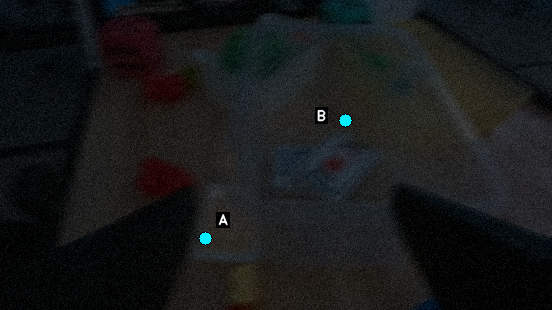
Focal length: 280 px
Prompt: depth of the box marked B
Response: Estimated at 44.0 cm.

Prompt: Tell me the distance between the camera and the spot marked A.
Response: The spot marked A sits about 29.2 cm away.

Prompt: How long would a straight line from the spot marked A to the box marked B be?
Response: That's roughly 27.2 cm.

